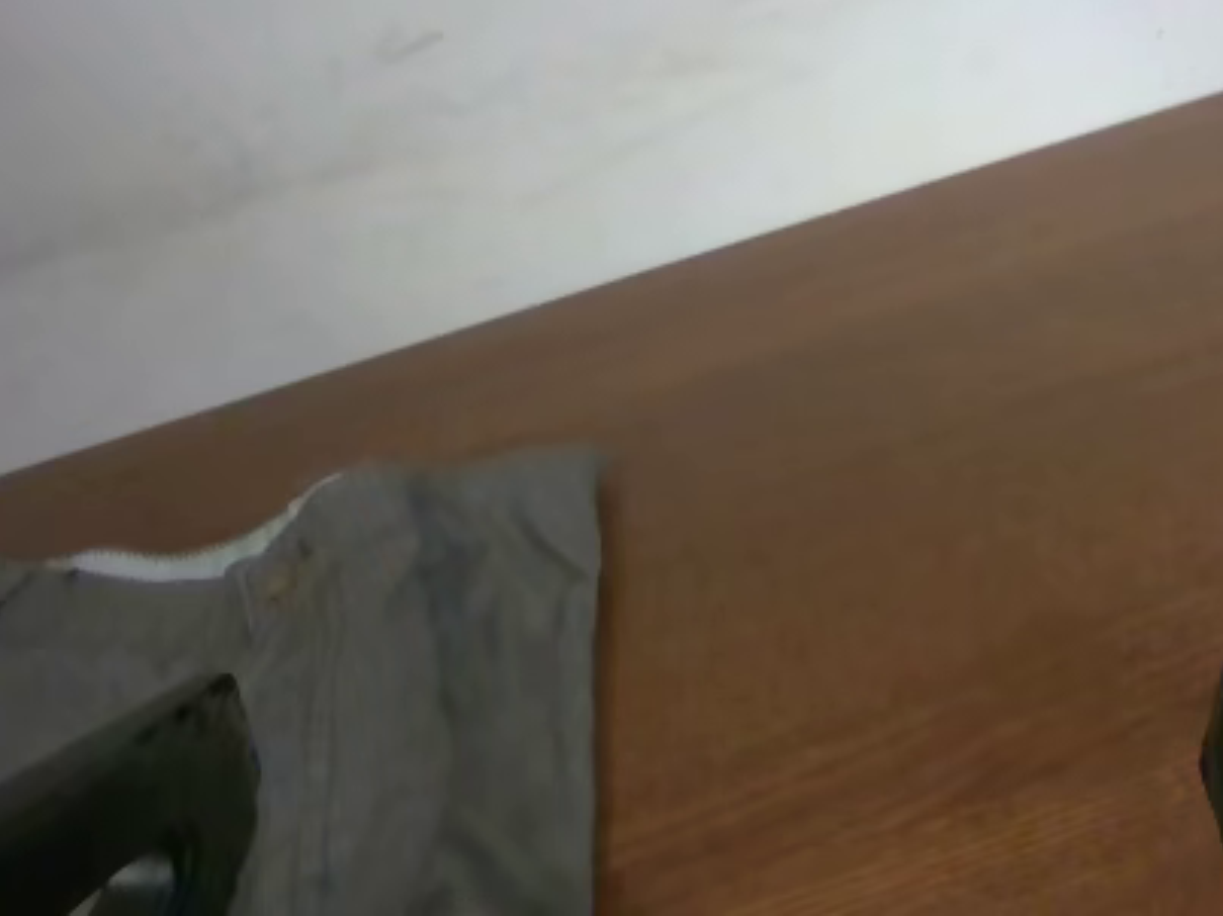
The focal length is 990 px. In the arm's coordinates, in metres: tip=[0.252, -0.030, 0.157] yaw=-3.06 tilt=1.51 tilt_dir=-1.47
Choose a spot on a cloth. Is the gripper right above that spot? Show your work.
Cloth: at (392, 623)
Spot straight below the gripper: below the picture
Offset right in the picture: about -0.142 m
Offset up in the picture: about 0.165 m
Picture right, in the arm's axes = (cos(yaw), sin(yaw)) = (cos(-3.06), sin(-3.06)) = (-0.997, -0.082)
Picture up, in the arm's axes = (-sin(yaw), cos(yaw)) = (0.082, -0.997)
Move = offset right * picture right + offset up * picture up = -0.142 * (-0.997, -0.082) + 0.165 * (0.082, -0.997) = (0.155, -0.153) m
New position = tip + move = (0.252, -0.030) + (0.155, -0.153) = (0.407, -0.183) m
Length of the move = sqrt(0.155^2 + (-0.153)^2) = 0.218 m
Lined up (within 0.02 m)? 0.218 >= 0.02, so no
